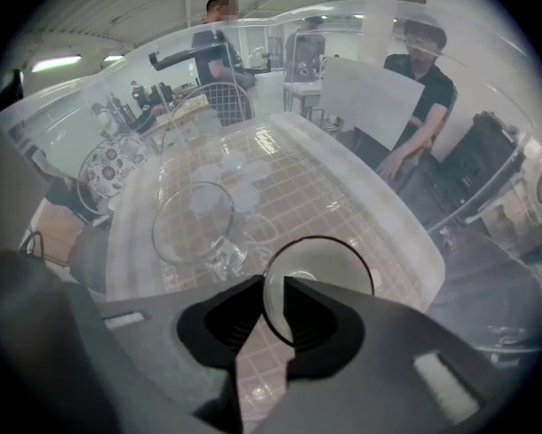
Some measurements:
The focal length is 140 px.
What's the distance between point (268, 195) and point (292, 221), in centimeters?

6.8 cm

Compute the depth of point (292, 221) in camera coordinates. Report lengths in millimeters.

227 mm

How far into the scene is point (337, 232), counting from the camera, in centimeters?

21.4 cm

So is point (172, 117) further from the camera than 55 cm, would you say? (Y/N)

N

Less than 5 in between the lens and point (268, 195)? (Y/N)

N

